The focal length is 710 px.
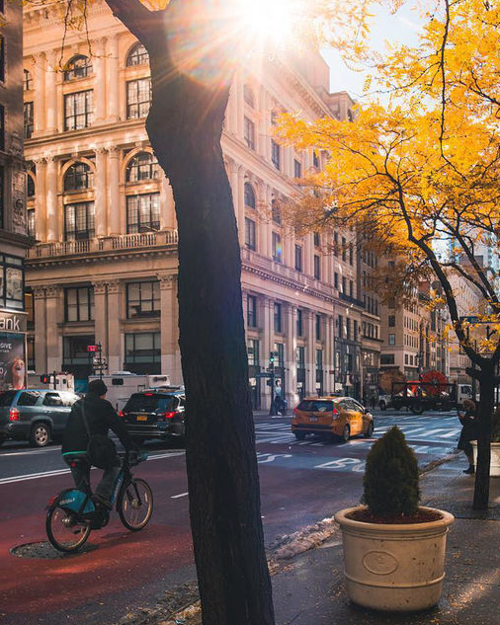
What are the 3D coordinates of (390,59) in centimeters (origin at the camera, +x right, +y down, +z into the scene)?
(215, -385, 1080)

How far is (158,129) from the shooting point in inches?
126

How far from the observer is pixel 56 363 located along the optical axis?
5515 cm

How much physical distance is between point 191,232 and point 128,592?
4.81 metres

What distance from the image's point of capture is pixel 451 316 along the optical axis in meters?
11.1

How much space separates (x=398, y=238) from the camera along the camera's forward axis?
15087mm

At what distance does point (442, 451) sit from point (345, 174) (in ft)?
38.6

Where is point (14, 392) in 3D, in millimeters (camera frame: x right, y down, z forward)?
(-7390, 2523, 22888)

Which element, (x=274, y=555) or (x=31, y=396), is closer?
(x=274, y=555)

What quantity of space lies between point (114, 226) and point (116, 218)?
61 centimetres

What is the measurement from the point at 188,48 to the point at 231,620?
8.03 ft

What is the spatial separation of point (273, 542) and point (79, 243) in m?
49.1

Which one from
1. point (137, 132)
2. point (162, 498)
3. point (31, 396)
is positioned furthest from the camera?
point (137, 132)

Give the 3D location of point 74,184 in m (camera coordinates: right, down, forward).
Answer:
(-13.68, -10.05, 56.94)

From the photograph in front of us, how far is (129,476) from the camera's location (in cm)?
917

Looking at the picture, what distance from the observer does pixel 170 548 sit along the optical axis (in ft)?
28.0

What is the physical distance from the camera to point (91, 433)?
28.1 ft

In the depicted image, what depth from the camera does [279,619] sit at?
5425mm

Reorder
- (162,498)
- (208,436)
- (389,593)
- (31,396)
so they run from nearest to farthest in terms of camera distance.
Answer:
(208,436) < (389,593) < (162,498) < (31,396)

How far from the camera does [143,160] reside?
54.0m

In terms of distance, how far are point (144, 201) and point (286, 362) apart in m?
19.8

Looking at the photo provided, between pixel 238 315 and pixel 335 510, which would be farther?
pixel 335 510

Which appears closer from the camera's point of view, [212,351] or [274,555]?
[212,351]
